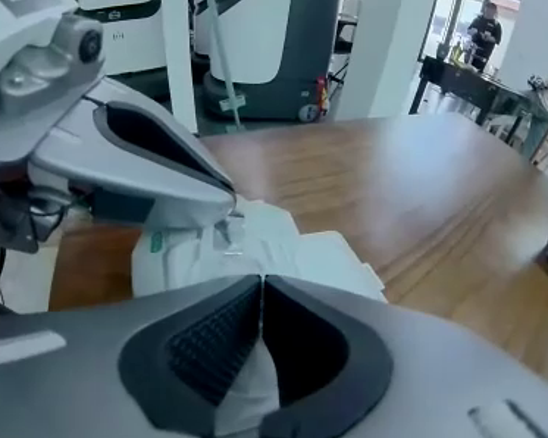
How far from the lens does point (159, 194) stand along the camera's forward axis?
0.090 m

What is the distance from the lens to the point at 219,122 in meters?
1.165

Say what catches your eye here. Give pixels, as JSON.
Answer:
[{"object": "pack", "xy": [282, 243]}]

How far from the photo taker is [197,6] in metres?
1.167

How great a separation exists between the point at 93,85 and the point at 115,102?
0.63 inches

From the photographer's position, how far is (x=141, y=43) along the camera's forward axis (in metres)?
0.942

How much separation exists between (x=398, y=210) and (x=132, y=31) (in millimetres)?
1579

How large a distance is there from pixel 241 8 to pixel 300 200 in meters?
1.071

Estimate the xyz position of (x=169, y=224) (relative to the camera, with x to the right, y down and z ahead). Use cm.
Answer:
(-5.3, 0.4, 10.8)

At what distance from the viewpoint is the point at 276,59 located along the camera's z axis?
936 mm

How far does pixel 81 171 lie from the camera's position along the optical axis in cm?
6.5

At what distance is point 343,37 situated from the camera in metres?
1.349

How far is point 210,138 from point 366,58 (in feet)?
2.920

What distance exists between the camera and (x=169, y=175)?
0.313ft

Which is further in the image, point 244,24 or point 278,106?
point 278,106

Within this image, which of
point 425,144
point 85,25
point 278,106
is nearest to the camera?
point 85,25

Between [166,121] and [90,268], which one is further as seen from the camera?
[90,268]

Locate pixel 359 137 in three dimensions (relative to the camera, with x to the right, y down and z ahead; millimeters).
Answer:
(151, -137, 356)
